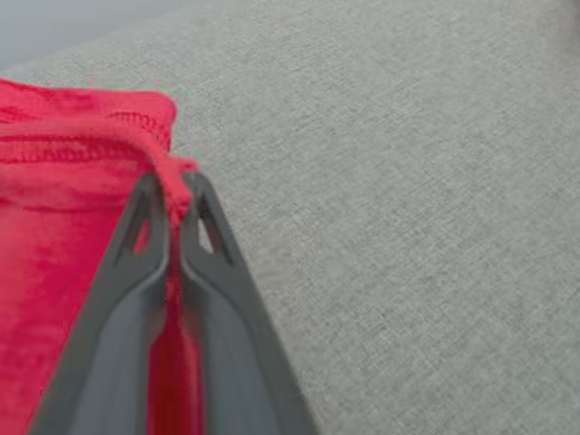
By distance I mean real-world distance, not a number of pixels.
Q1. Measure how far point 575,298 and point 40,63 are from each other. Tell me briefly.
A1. Approximately 29.2 cm.

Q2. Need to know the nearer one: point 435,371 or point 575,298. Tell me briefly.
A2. That's point 435,371.

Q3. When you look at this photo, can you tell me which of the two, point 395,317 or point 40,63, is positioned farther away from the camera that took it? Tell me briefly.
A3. Point 40,63 is further.

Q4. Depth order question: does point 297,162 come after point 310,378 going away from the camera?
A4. yes

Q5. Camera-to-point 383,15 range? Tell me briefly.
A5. Close to 34.0 cm.

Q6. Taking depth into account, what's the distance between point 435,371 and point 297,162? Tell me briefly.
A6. Looks like 10.1 cm.

